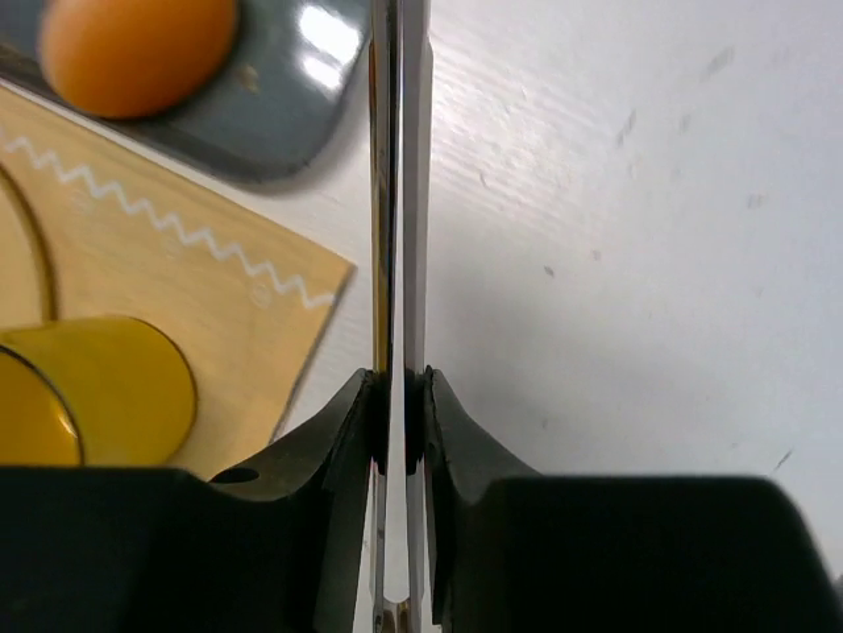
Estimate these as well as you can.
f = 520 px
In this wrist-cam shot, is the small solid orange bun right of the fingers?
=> no
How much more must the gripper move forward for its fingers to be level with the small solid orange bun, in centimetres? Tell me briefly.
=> Around 12 cm forward.
